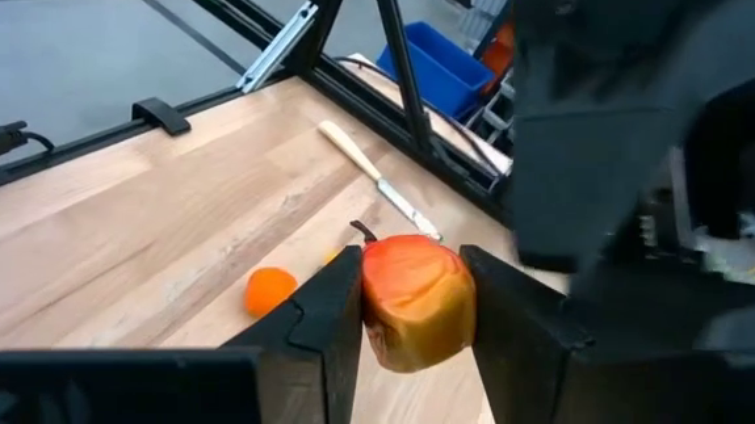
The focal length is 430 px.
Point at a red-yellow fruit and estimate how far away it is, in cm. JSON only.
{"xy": [415, 299], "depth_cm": 8.7}
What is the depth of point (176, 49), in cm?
203.5
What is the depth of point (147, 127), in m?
0.437
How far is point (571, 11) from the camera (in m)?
0.102
